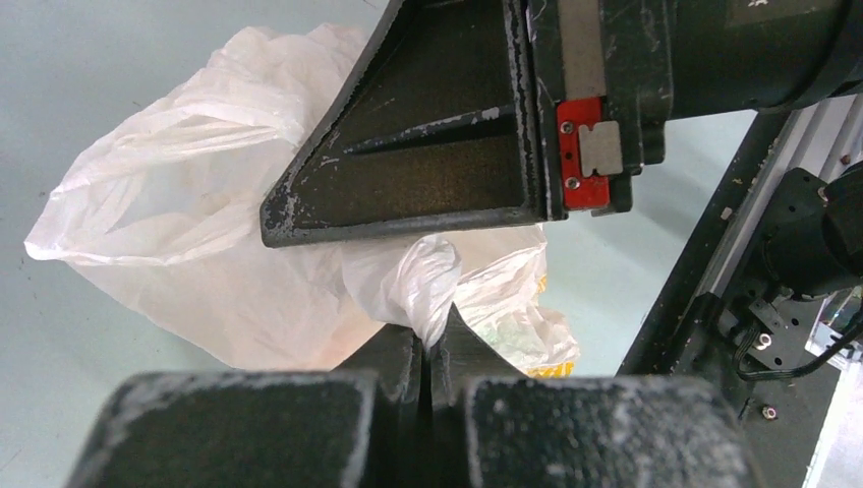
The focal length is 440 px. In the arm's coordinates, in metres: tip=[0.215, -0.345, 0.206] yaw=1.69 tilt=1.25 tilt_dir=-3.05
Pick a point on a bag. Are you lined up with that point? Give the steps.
Bag: pixel (115, 208)
Going straight down, the gripper lands at: (429, 300)
Error right in the picture: about -0.098 m
Error up in the picture: about 0.023 m
Picture right, in the arm's axes = (cos(yaw), sin(yaw)) = (cos(1.69), sin(1.69)) = (-0.119, 0.993)
Picture up, in the arm's axes = (-sin(yaw), cos(yaw)) = (-0.993, -0.119)
Move = error right * picture right + error up * picture up = -0.098 * (-0.119, 0.993) + 0.023 * (-0.993, -0.119) = (-0.011, -0.100) m
Target = tip + move = (0.215, -0.345) + (-0.011, -0.100) = (0.204, -0.445) m
Length of the move = sqrt((-0.011)^2 + (-0.100)^2) = 0.101 m
Lined up (within 0.02 m)? 0.101 >= 0.02, so no
